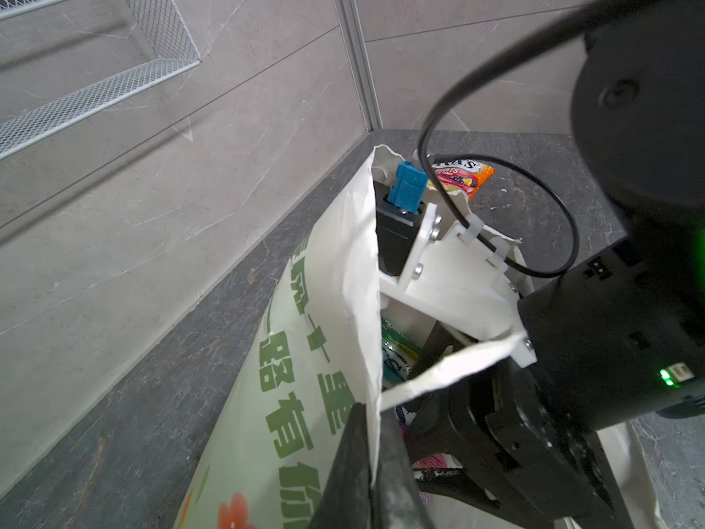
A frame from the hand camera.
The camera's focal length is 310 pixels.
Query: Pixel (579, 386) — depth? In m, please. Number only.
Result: 0.12
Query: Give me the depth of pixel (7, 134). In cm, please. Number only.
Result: 32
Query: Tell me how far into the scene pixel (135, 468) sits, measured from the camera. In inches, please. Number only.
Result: 15
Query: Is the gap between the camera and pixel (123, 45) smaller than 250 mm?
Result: no
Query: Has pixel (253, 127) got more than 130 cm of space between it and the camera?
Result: no
